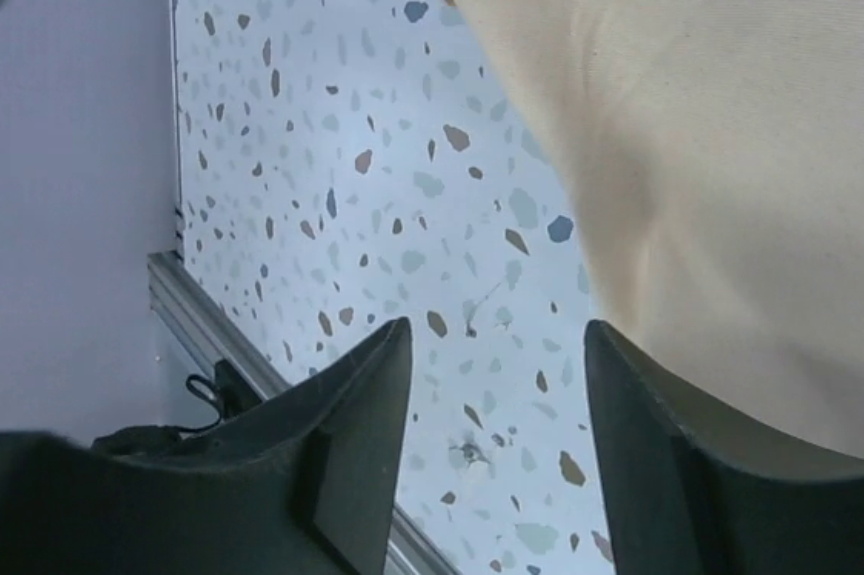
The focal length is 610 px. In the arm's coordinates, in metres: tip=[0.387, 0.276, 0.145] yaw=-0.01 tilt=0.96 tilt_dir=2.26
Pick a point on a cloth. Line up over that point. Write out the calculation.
Cloth: at (738, 63)
Spot straight below the gripper: (625, 290)
Offset right in the picture ~ 0.037 m
Offset up in the picture ~ 0.065 m
Picture right, in the arm's axes = (cos(yaw), sin(yaw)) = (cos(-0.01), sin(-0.01)) = (1.000, -0.010)
Picture up, in the arm's axes = (-sin(yaw), cos(yaw)) = (0.010, 1.000)
Move = offset right * picture right + offset up * picture up = 0.037 * (1.000, -0.010) + 0.065 * (0.010, 1.000) = (0.038, 0.065) m
New position = tip + move = (0.387, 0.276) + (0.038, 0.065) = (0.425, 0.341) m
Length of the move = sqrt(0.038**2 + 0.065**2) = 0.075 m
Already lined up (within 0.02 m)? 0.075 >= 0.02, so no
